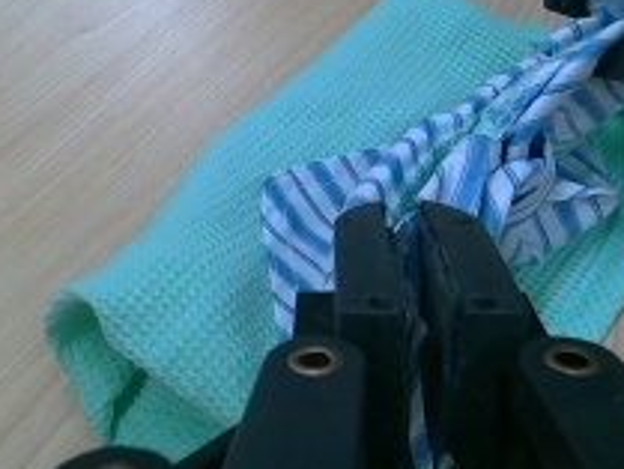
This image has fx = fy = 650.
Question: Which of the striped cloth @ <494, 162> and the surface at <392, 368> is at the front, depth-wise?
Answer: surface at <392, 368>

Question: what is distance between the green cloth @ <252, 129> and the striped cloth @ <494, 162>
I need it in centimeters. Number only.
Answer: 8.5

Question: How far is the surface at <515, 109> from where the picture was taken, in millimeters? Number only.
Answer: 158

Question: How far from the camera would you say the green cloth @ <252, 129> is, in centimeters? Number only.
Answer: 20.7

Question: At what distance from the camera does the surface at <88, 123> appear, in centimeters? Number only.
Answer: 23.0

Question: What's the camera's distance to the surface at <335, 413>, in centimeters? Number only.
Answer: 6.4

